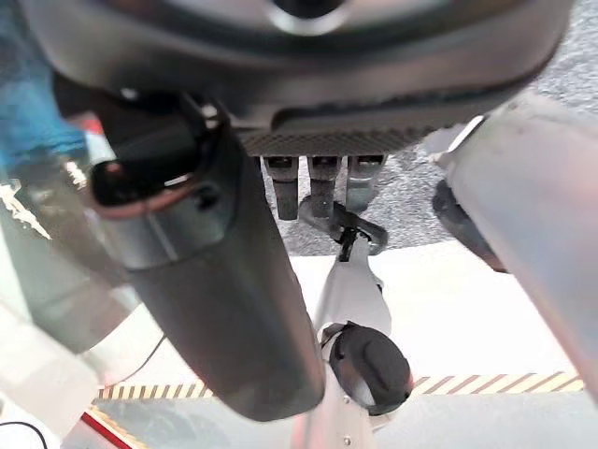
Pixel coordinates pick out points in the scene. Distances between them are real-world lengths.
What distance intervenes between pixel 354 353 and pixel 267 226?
0.854 ft

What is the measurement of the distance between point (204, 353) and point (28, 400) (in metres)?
0.36

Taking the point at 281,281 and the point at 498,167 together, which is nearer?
the point at 281,281

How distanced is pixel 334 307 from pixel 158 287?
342mm

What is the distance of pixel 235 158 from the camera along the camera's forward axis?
0.07m

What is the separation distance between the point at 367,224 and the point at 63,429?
594 mm

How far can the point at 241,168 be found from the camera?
0.07 metres

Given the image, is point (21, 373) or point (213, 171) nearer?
point (213, 171)

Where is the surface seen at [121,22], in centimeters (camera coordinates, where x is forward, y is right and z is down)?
(4.3, -2.7, -3.2)

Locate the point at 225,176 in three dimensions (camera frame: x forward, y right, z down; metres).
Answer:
(0.064, -0.016, -0.013)

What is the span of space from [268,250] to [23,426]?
1.300 feet

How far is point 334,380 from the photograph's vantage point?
287 mm

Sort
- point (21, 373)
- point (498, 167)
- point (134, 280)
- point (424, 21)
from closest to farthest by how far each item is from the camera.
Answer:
point (424, 21) → point (134, 280) → point (498, 167) → point (21, 373)

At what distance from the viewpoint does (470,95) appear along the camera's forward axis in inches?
2.21

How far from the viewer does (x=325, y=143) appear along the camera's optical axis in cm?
7.6

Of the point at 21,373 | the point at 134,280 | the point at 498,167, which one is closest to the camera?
the point at 134,280

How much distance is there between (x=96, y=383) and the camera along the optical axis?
1.174ft

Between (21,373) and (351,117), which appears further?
(21,373)

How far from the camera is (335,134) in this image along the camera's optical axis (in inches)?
2.79

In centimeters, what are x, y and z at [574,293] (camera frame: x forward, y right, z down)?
(11.8, 11.6, 2.5)

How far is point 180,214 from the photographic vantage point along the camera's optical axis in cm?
6.0

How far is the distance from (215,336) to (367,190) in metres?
0.11

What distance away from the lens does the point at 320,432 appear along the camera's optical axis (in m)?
0.24
